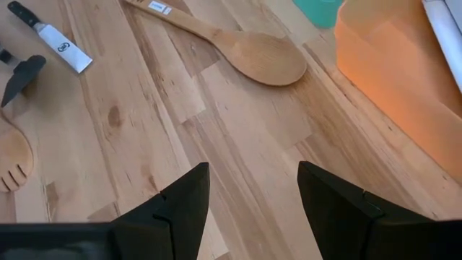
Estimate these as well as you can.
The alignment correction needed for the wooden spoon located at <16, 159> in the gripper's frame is 29 centimetres left and 8 centimetres down.
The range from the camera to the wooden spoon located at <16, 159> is 30 centimetres.
